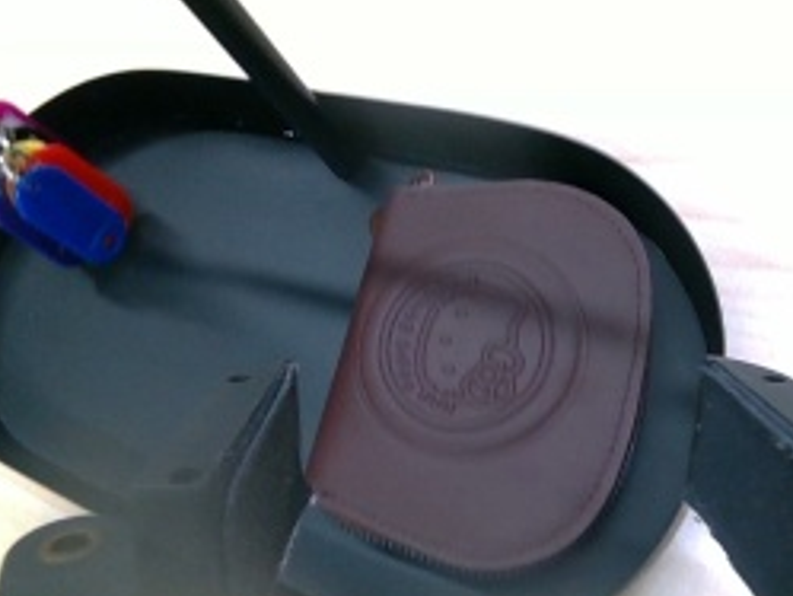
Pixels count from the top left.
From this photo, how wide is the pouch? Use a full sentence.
From the image, the width of the pouch is estimated at 8.2 cm.
